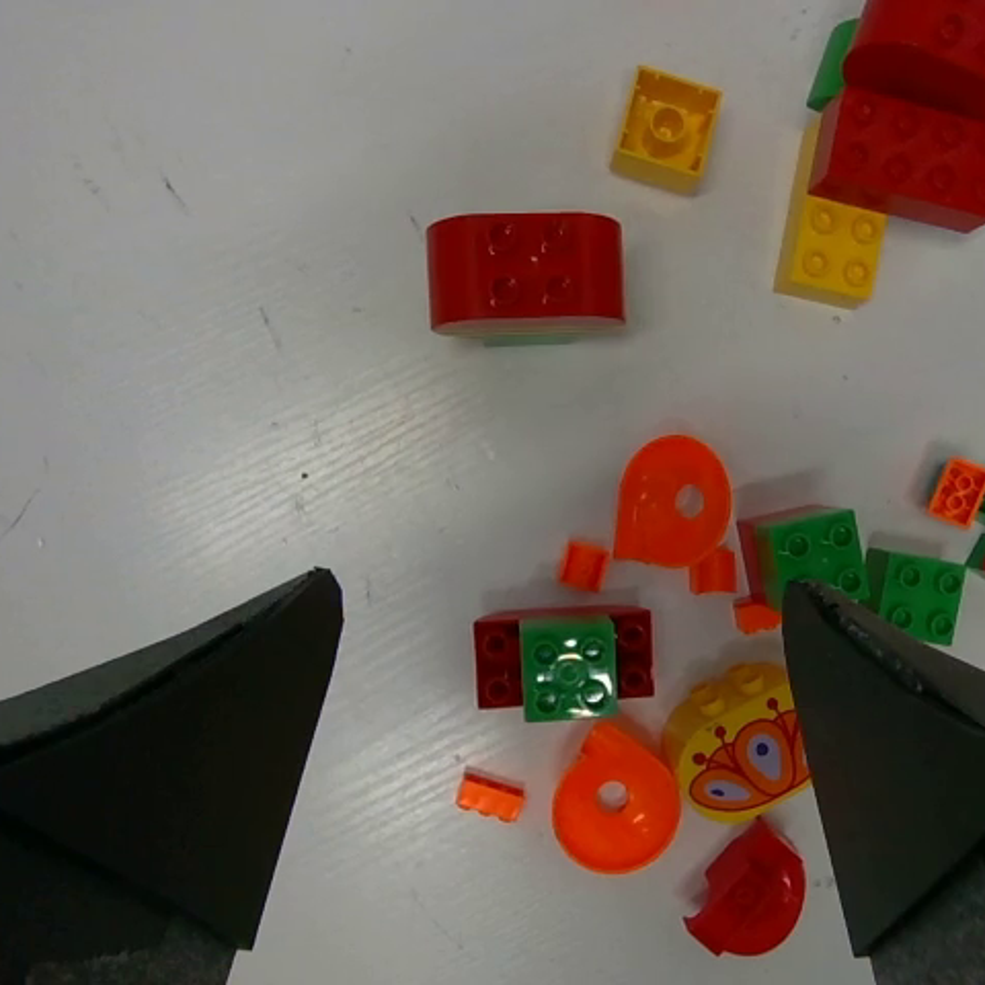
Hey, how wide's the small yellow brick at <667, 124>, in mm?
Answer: About 32 mm.
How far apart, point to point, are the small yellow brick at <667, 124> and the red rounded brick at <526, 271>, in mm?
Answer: Best guess: 95 mm.
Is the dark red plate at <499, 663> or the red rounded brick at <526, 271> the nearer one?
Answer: The nearer one is the red rounded brick.
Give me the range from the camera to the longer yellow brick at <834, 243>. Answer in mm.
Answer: 292 mm or so.
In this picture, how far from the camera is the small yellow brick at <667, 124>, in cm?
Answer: It's roughly 29.0 cm from the lens.
